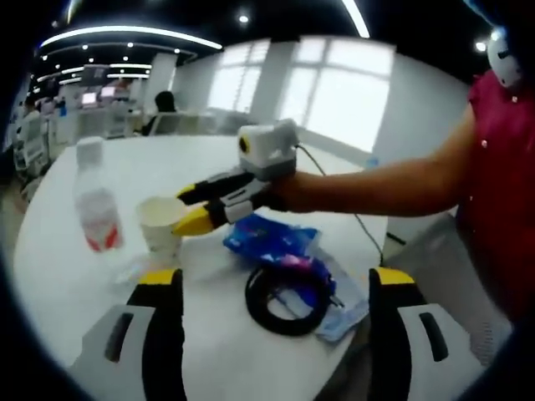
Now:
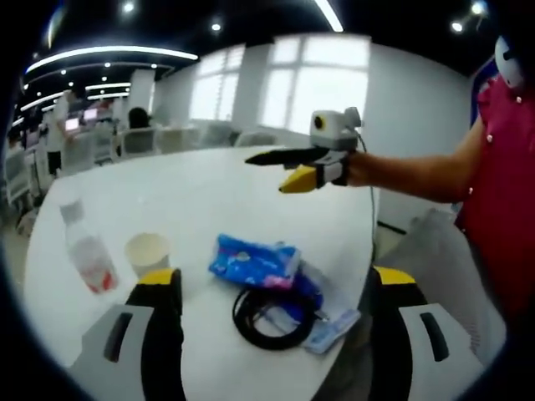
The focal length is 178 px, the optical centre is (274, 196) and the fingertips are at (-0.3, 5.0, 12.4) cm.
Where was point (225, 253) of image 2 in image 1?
[241, 228]
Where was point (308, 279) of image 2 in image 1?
[323, 264]
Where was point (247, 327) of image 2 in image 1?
[258, 308]
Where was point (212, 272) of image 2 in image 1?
[227, 247]
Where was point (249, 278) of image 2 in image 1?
[266, 255]
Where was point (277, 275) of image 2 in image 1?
[296, 254]
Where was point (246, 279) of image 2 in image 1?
[263, 255]
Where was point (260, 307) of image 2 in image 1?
[273, 288]
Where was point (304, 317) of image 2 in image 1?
[317, 302]
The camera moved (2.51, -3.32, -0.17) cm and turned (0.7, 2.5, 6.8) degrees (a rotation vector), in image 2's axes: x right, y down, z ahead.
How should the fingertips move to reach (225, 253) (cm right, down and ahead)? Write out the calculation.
Match in image 1: (241, 228)
Lens distortion: too large to triangulate
Estimated depth ≈ 27.2 cm
Right of the camera ≈ -8.0 cm
Down from the camera ≈ 9.3 cm
From the fingertips = (right, down, depth) - fingertips = (-8.0, 9.3, 27.2) - (-0.3, 5.0, 12.4) = (-7.7, 4.3, 14.8) cm
Between the fingers? no
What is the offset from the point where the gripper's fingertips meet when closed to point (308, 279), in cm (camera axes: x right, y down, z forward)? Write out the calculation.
Match in image 1: (323, 264)
Lens distortion: too large to triangulate
Estimated depth ≈ 27.8 cm
Right of the camera ≈ 5.9 cm
Down from the camera ≈ 14.3 cm
From the fingertips = (right, down, depth) - fingertips = (5.9, 14.3, 27.8) - (-0.3, 5.0, 12.4) = (6.2, 9.3, 15.4) cm
Between the fingers? no
